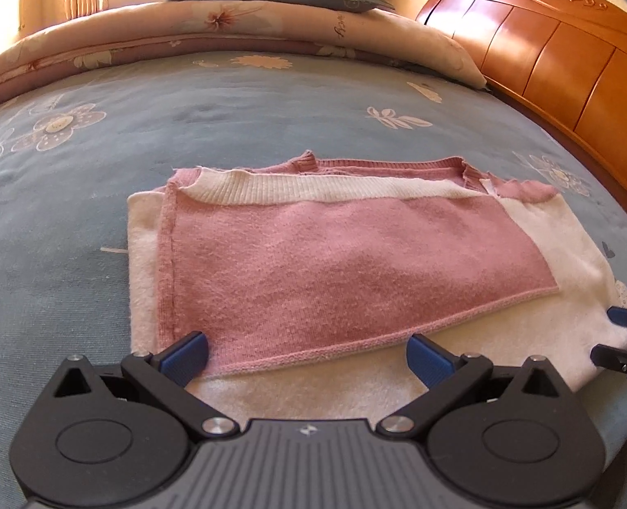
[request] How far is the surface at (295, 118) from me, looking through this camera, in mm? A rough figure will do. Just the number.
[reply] 362
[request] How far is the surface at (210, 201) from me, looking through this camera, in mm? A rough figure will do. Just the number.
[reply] 195
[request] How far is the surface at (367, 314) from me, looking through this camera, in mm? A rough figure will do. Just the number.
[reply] 151
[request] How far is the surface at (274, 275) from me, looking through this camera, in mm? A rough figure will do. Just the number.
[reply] 160
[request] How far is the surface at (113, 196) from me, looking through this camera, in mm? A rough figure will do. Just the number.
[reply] 211
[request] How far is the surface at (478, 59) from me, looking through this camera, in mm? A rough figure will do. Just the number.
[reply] 936
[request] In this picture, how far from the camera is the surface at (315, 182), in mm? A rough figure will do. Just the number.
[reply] 228
